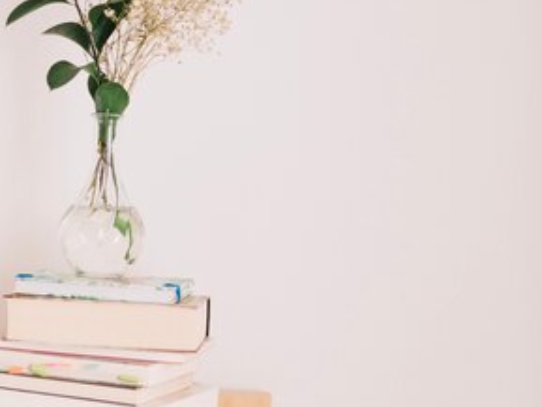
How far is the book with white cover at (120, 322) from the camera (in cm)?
166.8
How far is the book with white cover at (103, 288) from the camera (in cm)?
169.3
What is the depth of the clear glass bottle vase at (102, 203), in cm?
174.3
